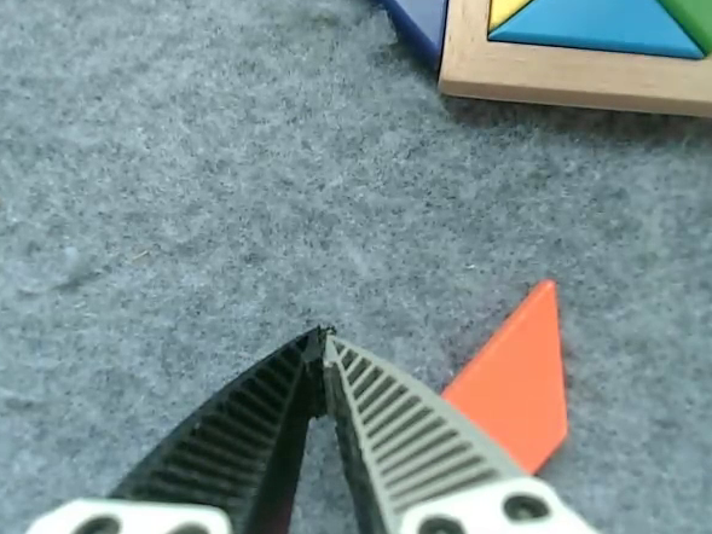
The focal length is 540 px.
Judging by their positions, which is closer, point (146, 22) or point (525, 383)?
point (525, 383)

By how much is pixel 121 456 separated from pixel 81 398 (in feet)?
0.057

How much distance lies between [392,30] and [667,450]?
0.119 meters

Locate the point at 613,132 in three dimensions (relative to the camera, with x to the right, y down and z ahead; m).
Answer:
(0.062, -0.032, 0.132)

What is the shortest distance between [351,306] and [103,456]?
0.231 ft

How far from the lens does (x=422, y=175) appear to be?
0.134 meters

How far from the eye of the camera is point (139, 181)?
13.7 cm

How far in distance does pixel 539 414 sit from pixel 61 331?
11.5 centimetres

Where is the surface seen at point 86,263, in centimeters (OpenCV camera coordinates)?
(-6.7, -0.1, 13.7)

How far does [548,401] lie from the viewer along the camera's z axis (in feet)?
0.393

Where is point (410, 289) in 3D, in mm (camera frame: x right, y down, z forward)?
(13, 5, 132)

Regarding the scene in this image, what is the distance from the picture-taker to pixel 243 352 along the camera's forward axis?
0.133 m

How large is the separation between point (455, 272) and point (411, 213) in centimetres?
1.8

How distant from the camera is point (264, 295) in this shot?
134 mm

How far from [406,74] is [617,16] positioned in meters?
0.049

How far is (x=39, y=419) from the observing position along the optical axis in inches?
5.30

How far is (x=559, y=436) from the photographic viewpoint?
11.9 cm

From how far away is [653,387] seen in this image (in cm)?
12.7

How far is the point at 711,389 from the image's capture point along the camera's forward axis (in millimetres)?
126
